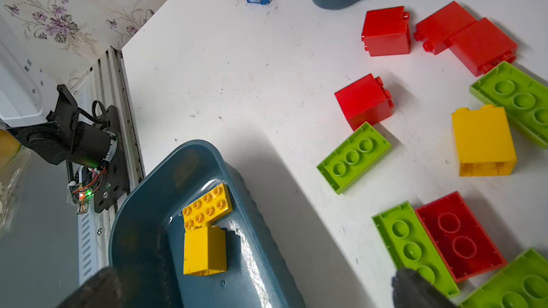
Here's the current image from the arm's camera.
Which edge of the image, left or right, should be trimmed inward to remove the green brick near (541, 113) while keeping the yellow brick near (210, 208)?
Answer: right
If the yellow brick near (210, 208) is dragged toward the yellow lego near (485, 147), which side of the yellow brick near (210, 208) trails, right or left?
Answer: left
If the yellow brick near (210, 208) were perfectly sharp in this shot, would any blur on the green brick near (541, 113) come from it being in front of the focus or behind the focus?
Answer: in front of the focus
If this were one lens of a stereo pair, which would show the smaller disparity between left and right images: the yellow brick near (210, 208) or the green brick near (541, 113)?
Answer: the yellow brick
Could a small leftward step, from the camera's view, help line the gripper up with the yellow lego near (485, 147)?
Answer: no
